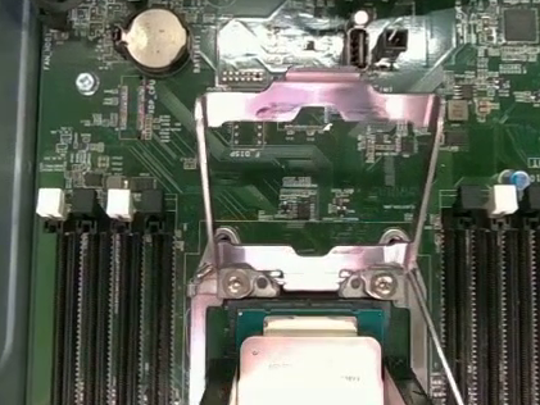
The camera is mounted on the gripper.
From this vantage point, how far off is point 291,131?
Answer: About 6.6 in
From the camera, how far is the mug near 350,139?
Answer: This image doesn't seem to have a mug in it.
Could you work out the distance between point 199,319 and point 25,218?
Answer: About 2.6 in
Compute the depth of the green motherboard near 489,86 in camera coordinates.
Answer: About 6.6 in
